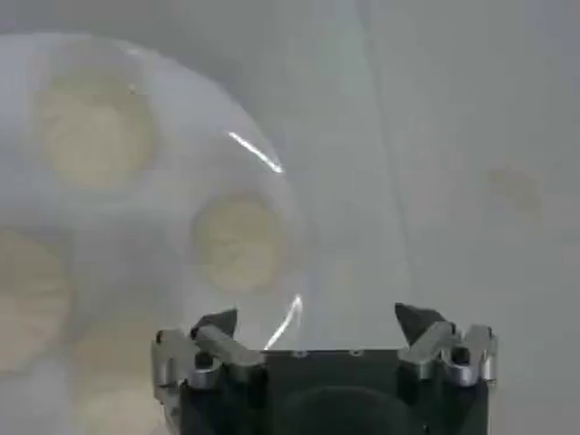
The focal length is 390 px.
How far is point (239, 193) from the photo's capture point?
36.0 centimetres

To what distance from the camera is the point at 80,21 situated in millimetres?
307

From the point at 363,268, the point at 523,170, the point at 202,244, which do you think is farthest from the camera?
the point at 363,268

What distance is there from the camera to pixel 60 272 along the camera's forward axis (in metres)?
0.263

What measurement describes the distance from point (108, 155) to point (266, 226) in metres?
0.147

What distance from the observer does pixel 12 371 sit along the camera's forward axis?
0.235m

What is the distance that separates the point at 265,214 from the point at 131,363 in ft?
0.555

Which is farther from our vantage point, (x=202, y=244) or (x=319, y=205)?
(x=319, y=205)

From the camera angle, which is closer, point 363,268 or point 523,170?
point 523,170

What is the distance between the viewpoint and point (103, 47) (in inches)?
12.01

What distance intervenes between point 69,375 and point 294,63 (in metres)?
0.369

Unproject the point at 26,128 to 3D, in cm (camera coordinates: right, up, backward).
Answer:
(-17.5, 5.9, -26.5)

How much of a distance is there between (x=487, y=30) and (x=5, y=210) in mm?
455

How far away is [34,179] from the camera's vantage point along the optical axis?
0.865 ft

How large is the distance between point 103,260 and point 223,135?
147 mm

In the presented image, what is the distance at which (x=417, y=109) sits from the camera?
47.1 cm

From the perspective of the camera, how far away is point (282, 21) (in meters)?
0.448

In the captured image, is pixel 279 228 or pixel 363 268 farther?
pixel 363 268

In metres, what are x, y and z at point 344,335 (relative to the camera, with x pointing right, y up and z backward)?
(0.059, -0.126, -0.417)

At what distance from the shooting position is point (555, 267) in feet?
1.191

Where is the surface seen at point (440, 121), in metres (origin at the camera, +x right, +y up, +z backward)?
(0.174, 0.111, -0.449)

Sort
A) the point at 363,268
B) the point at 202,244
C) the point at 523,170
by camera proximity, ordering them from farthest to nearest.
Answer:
the point at 363,268
the point at 523,170
the point at 202,244

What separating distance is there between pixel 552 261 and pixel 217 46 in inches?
15.13
